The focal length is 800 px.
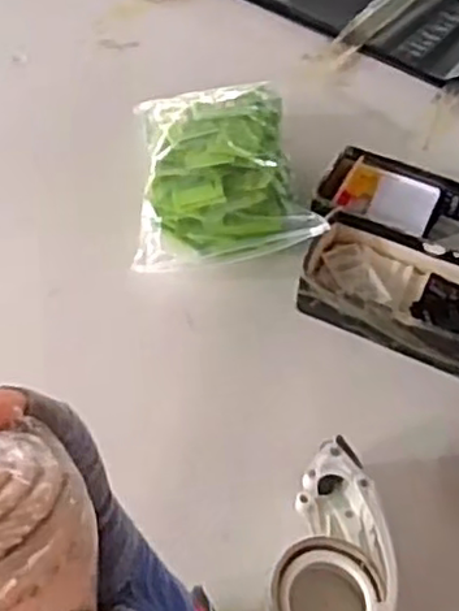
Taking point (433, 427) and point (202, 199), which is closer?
point (433, 427)

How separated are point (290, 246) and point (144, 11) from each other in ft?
1.674

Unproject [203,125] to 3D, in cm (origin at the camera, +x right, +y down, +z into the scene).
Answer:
(-2.8, -19.7, 85.9)

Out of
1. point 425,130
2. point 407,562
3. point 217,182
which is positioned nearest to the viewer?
point 407,562

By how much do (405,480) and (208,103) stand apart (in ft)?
1.481

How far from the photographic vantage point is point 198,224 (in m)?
0.814

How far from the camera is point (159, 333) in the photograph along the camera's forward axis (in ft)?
2.572

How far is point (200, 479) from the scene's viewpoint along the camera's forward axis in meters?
0.705

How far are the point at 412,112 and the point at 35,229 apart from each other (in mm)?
498

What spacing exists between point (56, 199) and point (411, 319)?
40.0 centimetres

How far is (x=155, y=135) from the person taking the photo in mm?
872

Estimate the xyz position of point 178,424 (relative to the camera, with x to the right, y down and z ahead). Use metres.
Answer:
(-0.046, 0.105, 0.737)

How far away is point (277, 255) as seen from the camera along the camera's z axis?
2.689 ft

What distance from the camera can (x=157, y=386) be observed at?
2.490 ft

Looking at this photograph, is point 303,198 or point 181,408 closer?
point 181,408

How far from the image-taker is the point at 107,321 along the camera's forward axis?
0.787 m

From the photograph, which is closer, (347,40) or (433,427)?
(433,427)

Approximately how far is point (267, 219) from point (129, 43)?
41.6 cm

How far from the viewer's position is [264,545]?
0.663 meters

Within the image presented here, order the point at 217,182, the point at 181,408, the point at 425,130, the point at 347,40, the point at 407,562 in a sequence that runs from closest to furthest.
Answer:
the point at 407,562
the point at 181,408
the point at 217,182
the point at 425,130
the point at 347,40

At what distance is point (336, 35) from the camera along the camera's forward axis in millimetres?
1097

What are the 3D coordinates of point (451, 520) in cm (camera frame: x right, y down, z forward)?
(18.3, 17.4, 69.2)

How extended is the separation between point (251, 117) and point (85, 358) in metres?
0.320
